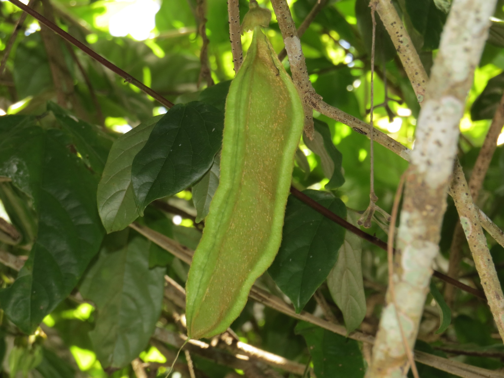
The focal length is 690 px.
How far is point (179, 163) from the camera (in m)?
0.336
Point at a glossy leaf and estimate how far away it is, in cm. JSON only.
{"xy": [123, 299], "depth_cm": 45.8}
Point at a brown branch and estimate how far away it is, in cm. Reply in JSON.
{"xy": [373, 238], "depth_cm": 37.4}
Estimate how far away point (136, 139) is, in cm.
36.6
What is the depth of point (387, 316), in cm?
24.2
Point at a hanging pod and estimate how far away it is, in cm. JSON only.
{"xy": [246, 191], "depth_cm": 30.1}
